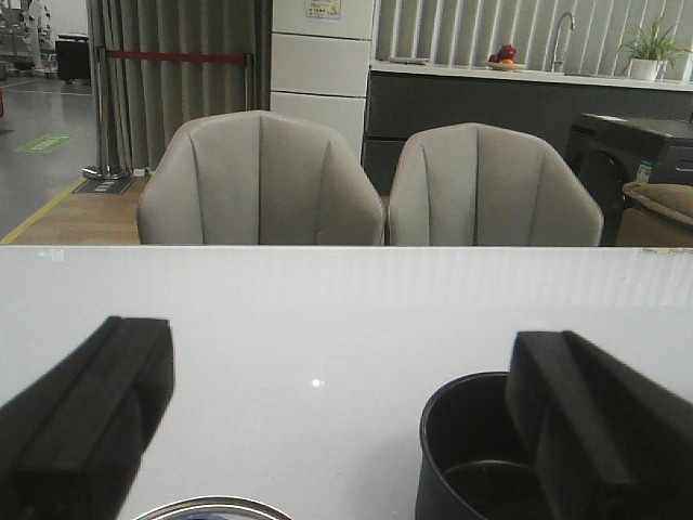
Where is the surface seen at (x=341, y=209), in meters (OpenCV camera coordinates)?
(-0.012, -0.055, 1.107)

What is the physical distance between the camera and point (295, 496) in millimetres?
412

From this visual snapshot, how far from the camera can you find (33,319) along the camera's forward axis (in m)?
0.62

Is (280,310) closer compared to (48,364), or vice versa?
(48,364)

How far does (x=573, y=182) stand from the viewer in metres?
1.19

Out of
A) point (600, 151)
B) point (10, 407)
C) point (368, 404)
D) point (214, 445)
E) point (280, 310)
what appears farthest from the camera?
point (600, 151)

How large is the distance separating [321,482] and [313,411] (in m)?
0.09

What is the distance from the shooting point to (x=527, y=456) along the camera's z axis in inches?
17.61

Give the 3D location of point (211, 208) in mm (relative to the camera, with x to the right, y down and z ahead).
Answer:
(-278, -56, 1089)

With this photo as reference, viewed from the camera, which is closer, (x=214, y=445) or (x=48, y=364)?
(x=214, y=445)

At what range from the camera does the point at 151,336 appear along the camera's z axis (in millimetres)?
101

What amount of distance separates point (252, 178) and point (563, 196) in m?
0.68

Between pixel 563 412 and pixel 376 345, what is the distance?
1.798ft

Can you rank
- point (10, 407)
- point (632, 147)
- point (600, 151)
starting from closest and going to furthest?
point (10, 407), point (632, 147), point (600, 151)

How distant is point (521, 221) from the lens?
1.23 meters

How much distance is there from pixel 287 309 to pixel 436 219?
1.982 feet

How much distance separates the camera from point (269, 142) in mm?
1142

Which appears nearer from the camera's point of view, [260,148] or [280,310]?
[280,310]

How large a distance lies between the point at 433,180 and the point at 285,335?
672 millimetres

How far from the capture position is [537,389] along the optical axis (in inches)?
3.71

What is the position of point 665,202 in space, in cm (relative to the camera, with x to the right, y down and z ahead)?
(103.7, -11.0, 174.6)

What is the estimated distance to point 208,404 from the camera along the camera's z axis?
1.657ft

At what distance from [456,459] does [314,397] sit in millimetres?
150
